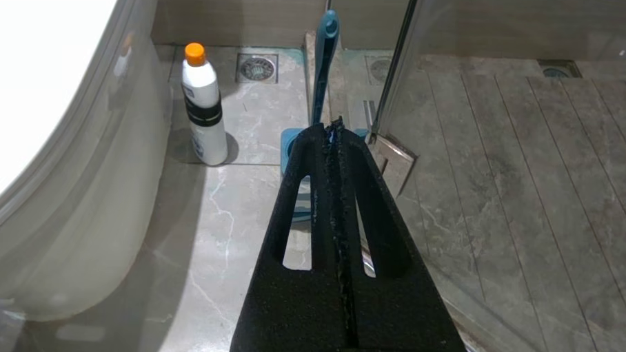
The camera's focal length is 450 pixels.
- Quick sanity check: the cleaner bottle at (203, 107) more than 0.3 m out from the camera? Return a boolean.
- True
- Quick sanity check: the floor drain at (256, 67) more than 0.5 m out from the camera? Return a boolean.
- True
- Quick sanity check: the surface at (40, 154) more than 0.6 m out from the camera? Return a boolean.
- False
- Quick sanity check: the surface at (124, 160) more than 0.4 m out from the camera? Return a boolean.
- True
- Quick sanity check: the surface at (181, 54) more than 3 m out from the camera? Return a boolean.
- False
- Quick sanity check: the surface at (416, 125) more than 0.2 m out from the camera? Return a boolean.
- True
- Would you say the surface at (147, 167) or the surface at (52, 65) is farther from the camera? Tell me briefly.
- The surface at (147, 167) is further.
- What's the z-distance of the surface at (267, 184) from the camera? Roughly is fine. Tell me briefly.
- I'd estimate 0.87 m.
